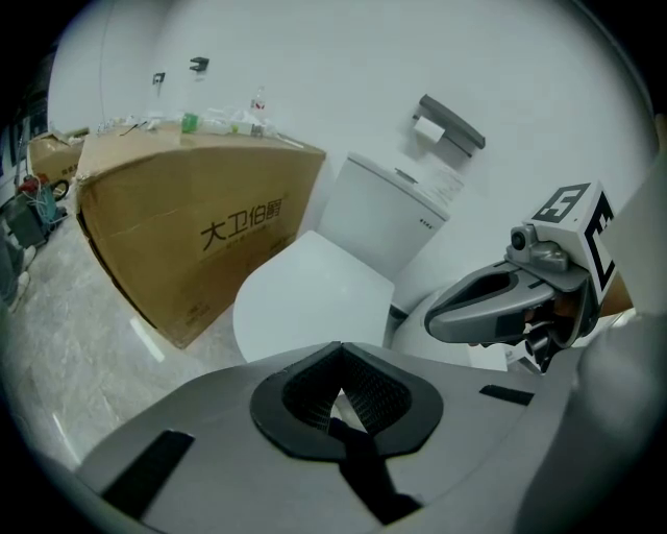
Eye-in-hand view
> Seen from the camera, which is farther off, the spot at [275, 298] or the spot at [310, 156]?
spot at [310, 156]
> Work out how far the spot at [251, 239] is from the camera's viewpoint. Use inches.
21.0
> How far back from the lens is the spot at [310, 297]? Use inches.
14.6
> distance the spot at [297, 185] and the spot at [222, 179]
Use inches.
14.1
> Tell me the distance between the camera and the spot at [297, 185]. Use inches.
23.7
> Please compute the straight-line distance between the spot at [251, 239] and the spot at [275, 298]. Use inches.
12.6
